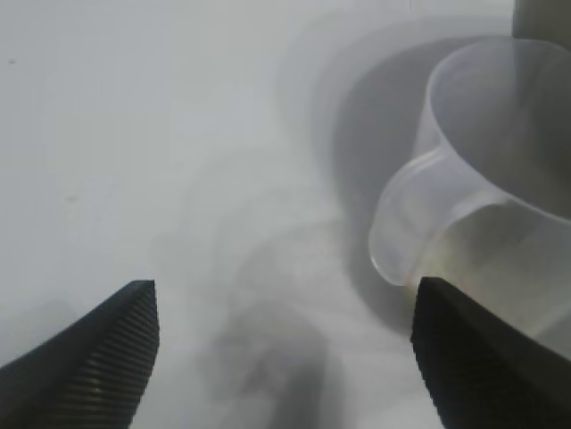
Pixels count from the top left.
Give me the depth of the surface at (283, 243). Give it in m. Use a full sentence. The distance from the camera to the surface at (283, 243) is 0.189 m.
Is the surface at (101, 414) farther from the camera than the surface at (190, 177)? no
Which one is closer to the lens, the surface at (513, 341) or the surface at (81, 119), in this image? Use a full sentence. From the camera's viewpoint, the closer of the surface at (513, 341) and the surface at (81, 119) is the surface at (513, 341).
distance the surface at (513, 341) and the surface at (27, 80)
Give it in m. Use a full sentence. The segment joining the surface at (513, 341) and the surface at (27, 80) has a length of 0.262 m.
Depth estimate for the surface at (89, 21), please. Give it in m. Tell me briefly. The surface at (89, 21) sits 0.286 m from the camera.
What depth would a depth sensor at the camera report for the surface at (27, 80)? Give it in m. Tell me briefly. The surface at (27, 80) sits 0.250 m from the camera.
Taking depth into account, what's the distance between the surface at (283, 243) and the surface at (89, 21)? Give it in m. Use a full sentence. The surface at (283, 243) and the surface at (89, 21) sit about 0.201 m from each other.
